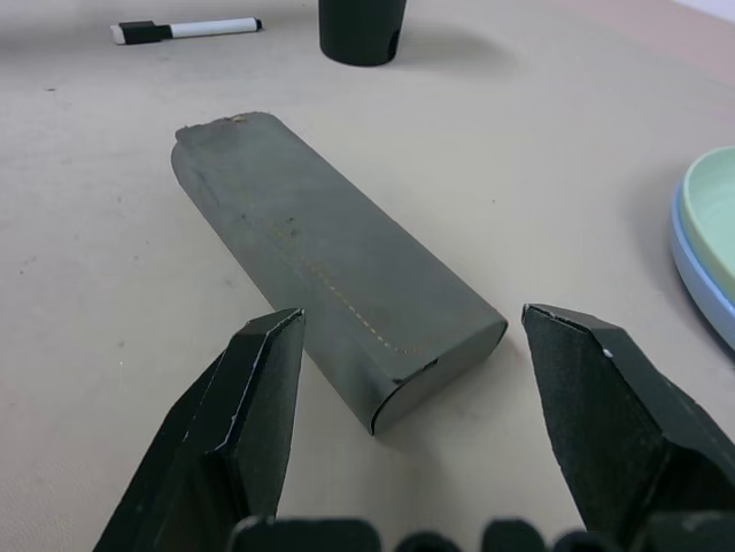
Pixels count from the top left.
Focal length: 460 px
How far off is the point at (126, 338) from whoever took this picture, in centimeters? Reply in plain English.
Maybe 15 cm.
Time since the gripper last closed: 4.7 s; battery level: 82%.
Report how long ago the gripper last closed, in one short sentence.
The gripper last closed 4.7 s ago.
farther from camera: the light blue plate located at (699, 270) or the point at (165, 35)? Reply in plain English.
The point at (165, 35) is the farther one.
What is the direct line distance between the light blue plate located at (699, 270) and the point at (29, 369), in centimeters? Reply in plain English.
They're about 24 cm apart.
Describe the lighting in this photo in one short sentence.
The lighting is soft and diffuse, with only faint shadows on the table.
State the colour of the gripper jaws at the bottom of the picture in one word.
Black
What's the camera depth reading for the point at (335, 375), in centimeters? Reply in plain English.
About 14 cm.
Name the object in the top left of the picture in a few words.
A capped marker pen
